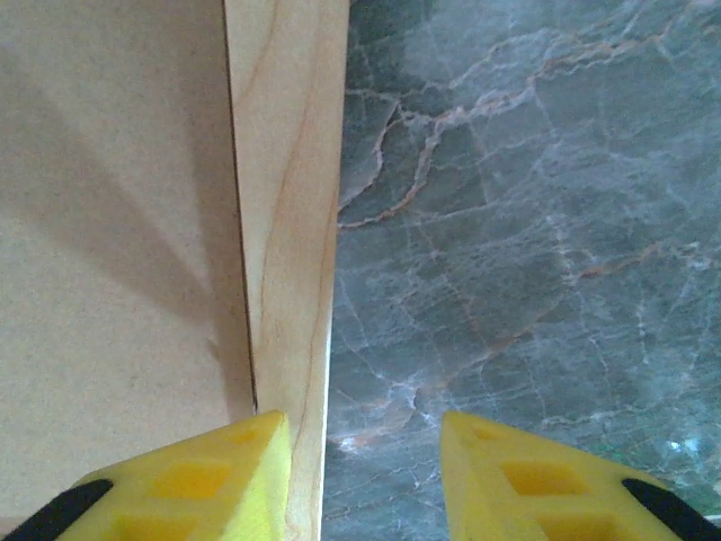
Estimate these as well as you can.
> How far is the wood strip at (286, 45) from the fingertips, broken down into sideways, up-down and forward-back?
1.2 cm left, 7.4 cm up, 0.5 cm forward
